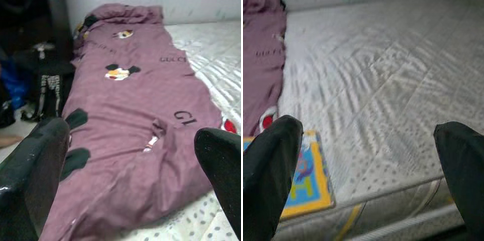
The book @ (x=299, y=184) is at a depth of 14 inches.
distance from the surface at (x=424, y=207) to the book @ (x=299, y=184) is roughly 9 inches
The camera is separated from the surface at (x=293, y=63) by 29 inches.
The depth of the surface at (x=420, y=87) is 23 inches.
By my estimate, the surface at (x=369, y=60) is 29 inches from the camera.
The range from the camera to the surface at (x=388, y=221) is 14 inches.
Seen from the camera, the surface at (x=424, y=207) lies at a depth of 15 inches.
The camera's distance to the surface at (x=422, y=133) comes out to 18 inches.
